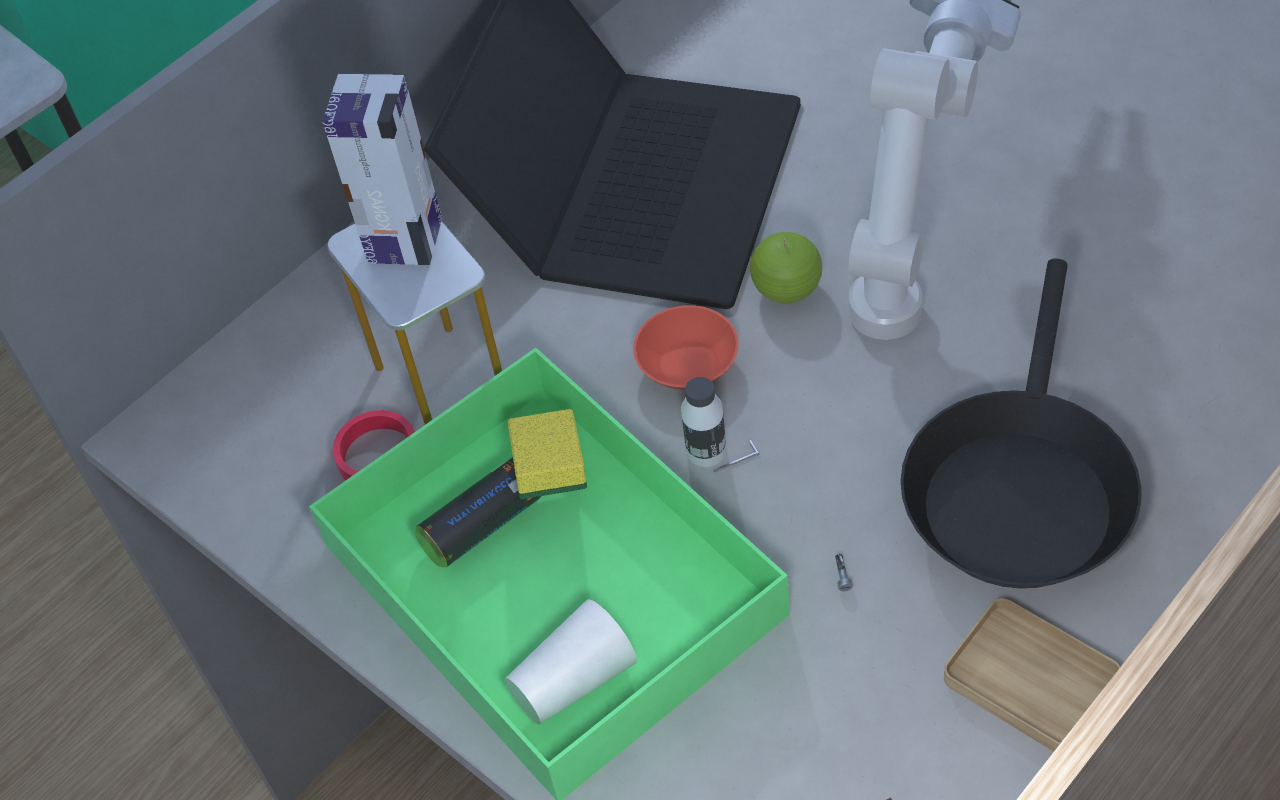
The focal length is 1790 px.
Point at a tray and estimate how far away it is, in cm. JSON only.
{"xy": [1028, 672], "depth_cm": 173.4}
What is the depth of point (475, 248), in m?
2.148
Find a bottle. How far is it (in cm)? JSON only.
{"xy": [703, 423], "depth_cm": 186.0}
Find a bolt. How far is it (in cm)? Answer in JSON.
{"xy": [843, 580], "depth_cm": 180.2}
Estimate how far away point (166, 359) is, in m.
2.059
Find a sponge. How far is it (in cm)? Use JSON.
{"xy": [546, 454], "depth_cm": 183.1}
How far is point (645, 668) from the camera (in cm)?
177.6
